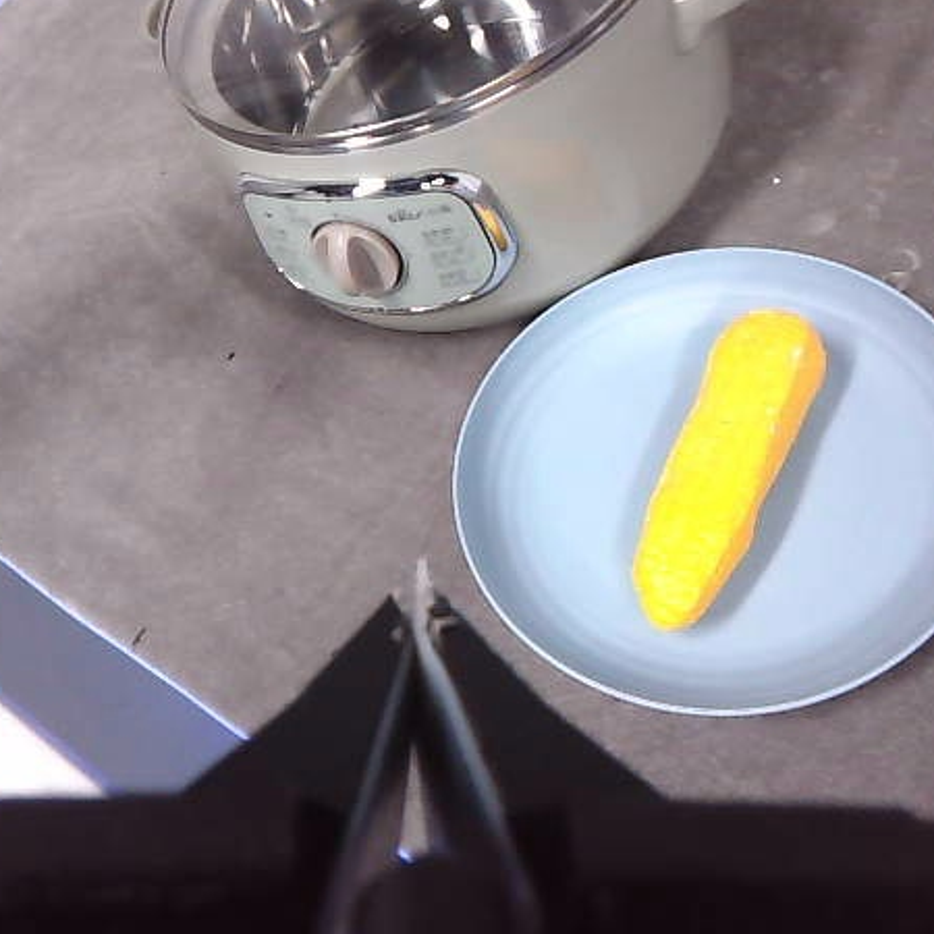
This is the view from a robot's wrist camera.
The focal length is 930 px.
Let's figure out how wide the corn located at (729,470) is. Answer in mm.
37 mm
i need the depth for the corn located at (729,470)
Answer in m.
0.340 m
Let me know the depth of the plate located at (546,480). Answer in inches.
15.8 in
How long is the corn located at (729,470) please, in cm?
13.0 cm
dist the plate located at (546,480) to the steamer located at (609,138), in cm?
14.1 cm
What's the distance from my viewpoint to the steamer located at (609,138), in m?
0.367 m
